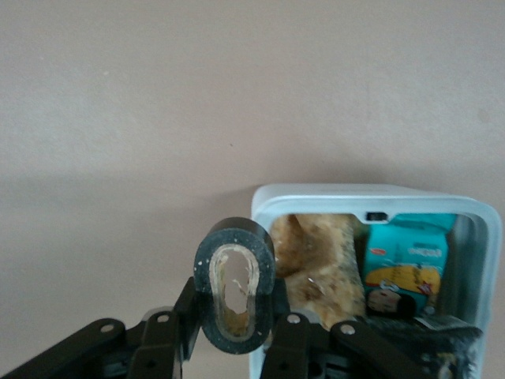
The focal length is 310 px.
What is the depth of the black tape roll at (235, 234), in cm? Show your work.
True span ≈ 6.3 cm
Edges: (234, 217), (234, 353)
Apparent span = 353 - 217 = 136 px
Depth = focal length · true span / apparent span = 310 · 6.3 / 136 = 14.4 cm
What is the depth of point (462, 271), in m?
0.199
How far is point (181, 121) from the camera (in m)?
0.283
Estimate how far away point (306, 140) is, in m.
0.289
